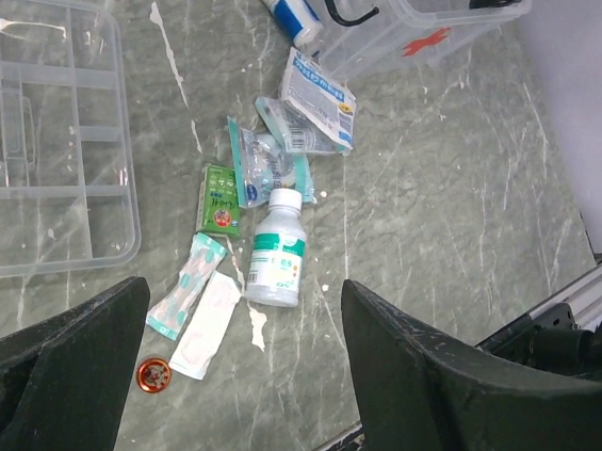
Q1. how far away is the small red cap from the camera in this shot
a. 45.2 centimeters b. 32.0 centimeters
A1. b.

Q2. how far away is the white bottle from the camera in this shot
a. 34.2 centimeters b. 16.7 centimeters c. 70.0 centimeters
A2. a.

Q3. how far away is the blue-and-white tube from the camera in this shot
a. 82.3 centimeters b. 20.0 centimeters c. 40.6 centimeters
A3. c.

Q4. Longest side of the white bottle — how long?
a. 81.2 centimeters b. 10.2 centimeters c. 40.7 centimeters d. 20.4 centimeters
A4. b.

